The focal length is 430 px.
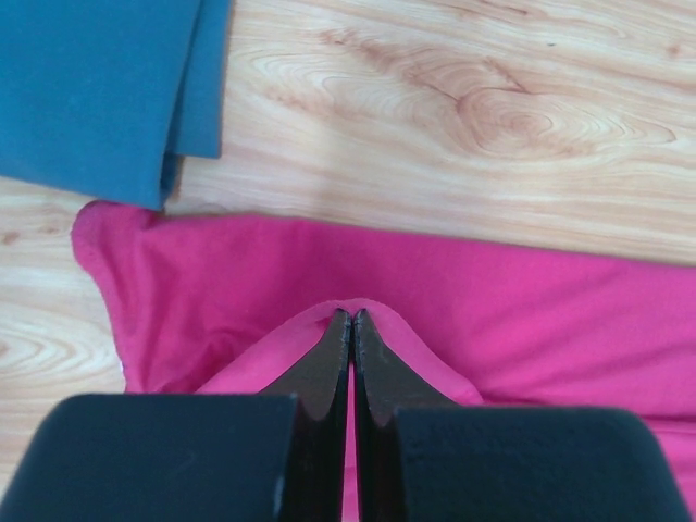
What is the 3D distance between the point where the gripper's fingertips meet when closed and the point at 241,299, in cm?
11.9

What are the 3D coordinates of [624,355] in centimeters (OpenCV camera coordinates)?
(18.9, 6.4, 29.5)

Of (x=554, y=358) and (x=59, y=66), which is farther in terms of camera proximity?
(x=554, y=358)

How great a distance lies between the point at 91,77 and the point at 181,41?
0.147 ft

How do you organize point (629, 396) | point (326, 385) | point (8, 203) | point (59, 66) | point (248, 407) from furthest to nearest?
point (629, 396)
point (8, 203)
point (59, 66)
point (326, 385)
point (248, 407)

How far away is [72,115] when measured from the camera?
19.9 cm

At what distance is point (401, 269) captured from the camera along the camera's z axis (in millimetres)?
263

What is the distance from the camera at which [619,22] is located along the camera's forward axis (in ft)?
0.84

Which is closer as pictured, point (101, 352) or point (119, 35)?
point (119, 35)

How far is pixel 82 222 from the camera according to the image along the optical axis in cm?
21.5

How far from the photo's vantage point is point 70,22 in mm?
194

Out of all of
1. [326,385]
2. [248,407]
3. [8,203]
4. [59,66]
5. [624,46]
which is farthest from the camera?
[624,46]

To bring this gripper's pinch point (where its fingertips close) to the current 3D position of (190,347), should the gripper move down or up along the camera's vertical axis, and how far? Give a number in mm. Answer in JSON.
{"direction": "down", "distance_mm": 27}

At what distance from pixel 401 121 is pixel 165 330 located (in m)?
0.18

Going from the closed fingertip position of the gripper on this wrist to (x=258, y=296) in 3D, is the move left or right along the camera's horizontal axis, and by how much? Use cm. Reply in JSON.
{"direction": "left", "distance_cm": 5.6}

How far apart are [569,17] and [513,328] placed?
19.5 centimetres

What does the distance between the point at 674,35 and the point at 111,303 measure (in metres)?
0.37

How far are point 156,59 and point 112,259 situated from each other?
102 millimetres

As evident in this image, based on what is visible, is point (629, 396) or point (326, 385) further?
point (629, 396)

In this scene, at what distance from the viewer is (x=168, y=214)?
0.794ft

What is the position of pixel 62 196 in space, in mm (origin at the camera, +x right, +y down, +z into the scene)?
(-163, -38, 234)

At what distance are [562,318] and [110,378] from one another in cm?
29.1

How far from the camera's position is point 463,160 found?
0.852ft

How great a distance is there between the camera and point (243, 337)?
0.25 metres

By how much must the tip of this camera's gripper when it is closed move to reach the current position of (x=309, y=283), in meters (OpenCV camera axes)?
(-0.026, -0.009, 0.106)

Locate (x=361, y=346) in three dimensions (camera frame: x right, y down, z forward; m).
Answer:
(0.002, 0.021, 0.109)

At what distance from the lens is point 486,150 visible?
0.26 m
